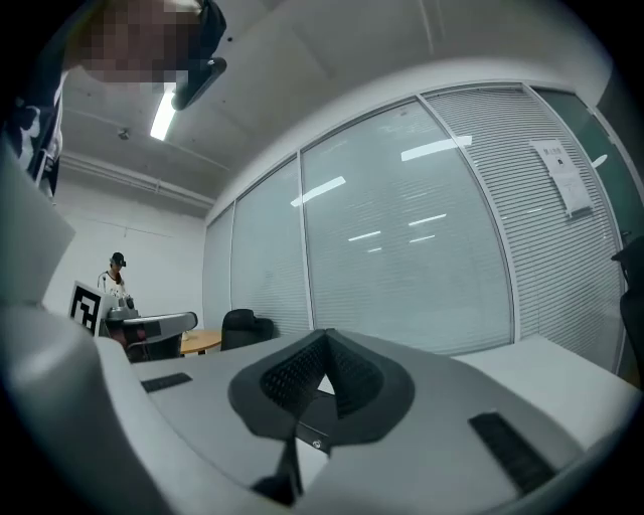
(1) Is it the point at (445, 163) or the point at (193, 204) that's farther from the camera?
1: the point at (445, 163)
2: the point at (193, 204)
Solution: 2: the point at (193, 204)
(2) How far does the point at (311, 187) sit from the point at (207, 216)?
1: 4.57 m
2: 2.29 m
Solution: 2: 2.29 m
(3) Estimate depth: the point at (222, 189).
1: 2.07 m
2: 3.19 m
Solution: 1: 2.07 m
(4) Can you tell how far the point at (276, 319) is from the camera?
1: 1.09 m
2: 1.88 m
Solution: 1: 1.09 m
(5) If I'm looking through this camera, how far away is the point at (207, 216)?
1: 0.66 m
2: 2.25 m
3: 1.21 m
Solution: 2: 2.25 m
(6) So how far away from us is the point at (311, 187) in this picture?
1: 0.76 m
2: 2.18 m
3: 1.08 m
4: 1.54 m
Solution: 3: 1.08 m
